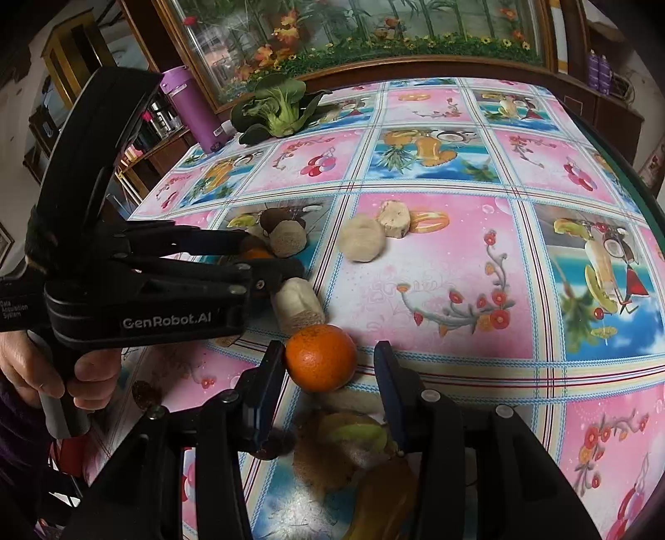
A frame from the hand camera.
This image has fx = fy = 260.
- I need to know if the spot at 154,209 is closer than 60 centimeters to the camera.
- Yes
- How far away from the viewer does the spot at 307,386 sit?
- 10.6 centimeters
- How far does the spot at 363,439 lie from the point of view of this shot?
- 10.4 centimeters
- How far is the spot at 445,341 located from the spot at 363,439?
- 6.4 centimeters
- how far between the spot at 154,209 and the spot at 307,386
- 43.5 centimeters
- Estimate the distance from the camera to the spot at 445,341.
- 12.0 centimeters
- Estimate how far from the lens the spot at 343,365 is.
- 10.5 centimeters
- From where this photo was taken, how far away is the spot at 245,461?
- 10.9 centimeters
